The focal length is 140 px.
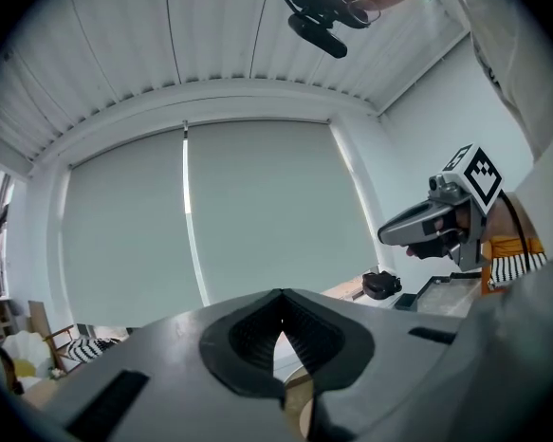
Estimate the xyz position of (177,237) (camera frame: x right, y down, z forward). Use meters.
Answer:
(-0.821, 0.140, 1.054)

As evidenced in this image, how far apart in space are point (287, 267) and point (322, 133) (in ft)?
5.538

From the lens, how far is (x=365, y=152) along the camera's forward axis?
148.7 cm

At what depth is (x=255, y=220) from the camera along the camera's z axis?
1227 mm

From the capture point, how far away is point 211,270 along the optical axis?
106.9 centimetres

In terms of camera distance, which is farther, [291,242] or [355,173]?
[355,173]

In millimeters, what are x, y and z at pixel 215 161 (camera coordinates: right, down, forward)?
(-582, -568, 1252)

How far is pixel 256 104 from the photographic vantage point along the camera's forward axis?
1.328 meters

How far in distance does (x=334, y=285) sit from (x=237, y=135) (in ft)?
6.008

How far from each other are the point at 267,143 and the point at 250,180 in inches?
19.39

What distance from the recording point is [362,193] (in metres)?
1.541

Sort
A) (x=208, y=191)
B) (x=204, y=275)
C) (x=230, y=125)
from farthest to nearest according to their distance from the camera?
(x=230, y=125), (x=208, y=191), (x=204, y=275)

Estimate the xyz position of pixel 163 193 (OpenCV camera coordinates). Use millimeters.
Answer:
(-1023, -251, 1090)

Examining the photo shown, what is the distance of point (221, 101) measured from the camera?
1196mm

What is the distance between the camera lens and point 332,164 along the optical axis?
1559 millimetres

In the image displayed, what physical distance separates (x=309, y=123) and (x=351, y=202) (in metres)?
1.150

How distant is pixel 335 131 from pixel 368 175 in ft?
2.626

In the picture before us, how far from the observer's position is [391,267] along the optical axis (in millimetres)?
1309

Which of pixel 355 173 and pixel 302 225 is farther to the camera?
pixel 355 173

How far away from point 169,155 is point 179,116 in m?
0.467

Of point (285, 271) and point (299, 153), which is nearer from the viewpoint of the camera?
point (285, 271)

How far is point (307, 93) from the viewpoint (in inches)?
52.80

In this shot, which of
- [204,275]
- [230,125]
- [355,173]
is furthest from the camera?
[355,173]
